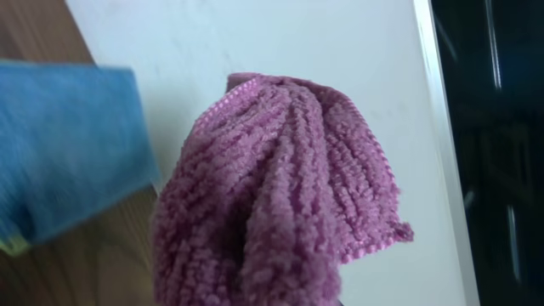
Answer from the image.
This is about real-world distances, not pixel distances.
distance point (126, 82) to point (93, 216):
14.2 cm
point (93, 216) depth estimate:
28.3 cm
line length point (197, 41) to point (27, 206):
23.0 cm
